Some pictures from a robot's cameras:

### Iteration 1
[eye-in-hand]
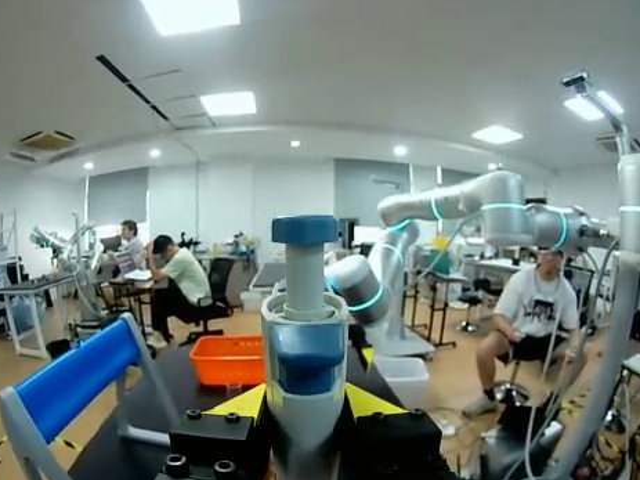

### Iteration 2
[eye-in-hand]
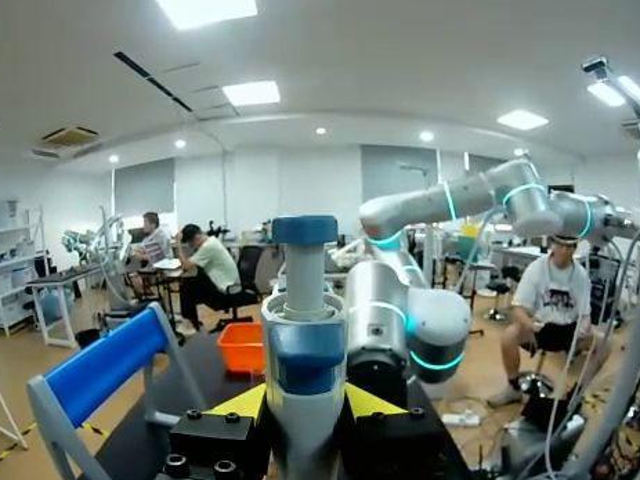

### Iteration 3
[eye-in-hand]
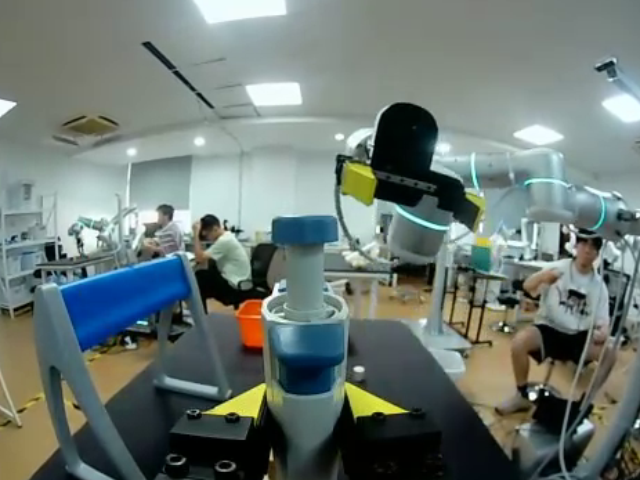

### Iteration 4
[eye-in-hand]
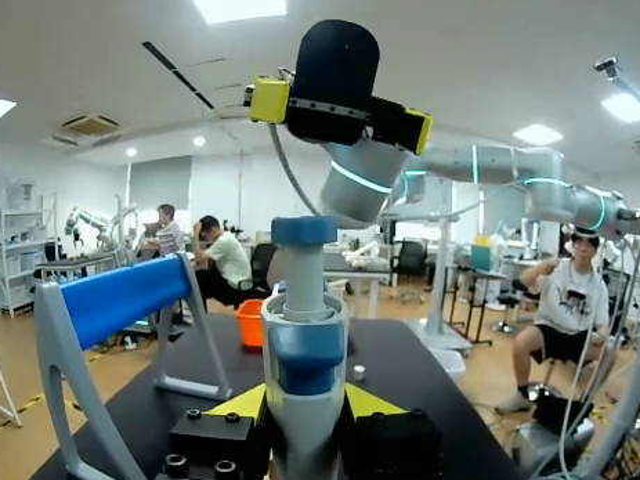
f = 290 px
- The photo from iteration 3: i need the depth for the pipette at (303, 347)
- roughly 0.07 m
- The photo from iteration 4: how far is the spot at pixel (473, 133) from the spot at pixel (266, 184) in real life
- roughly 3.83 m
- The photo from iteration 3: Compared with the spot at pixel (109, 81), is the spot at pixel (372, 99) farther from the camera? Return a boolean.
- true
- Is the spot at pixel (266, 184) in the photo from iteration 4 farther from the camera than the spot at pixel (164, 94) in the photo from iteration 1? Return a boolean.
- true
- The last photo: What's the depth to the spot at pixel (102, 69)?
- roughly 1.83 m
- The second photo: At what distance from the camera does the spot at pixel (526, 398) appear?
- roughly 1.43 m
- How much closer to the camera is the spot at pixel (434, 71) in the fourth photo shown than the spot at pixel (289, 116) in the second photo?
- 1.41 m
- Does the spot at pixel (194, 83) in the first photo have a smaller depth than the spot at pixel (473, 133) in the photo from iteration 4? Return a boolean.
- true
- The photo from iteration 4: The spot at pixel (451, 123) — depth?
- roughly 3.76 m
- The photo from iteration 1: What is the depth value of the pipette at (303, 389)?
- roughly 0.08 m
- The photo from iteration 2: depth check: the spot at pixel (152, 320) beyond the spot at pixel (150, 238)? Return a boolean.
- false
